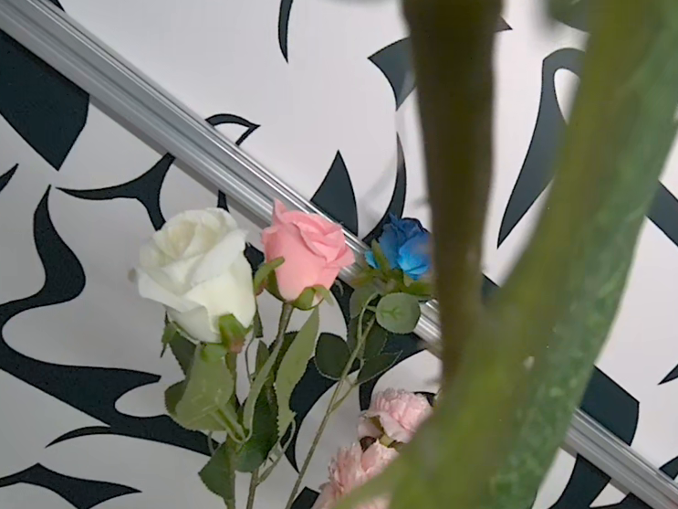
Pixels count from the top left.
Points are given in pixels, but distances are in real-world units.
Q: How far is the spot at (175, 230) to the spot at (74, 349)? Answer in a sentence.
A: The straight-line distance between the spot at (175, 230) and the spot at (74, 349) is 366 mm.
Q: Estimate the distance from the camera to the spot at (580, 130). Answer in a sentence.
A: The range from the camera to the spot at (580, 130) is 75 mm.
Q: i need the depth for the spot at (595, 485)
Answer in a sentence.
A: The spot at (595, 485) has a depth from the camera of 633 mm.
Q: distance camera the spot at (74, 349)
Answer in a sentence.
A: By my estimate, the spot at (74, 349) is 622 mm from the camera.
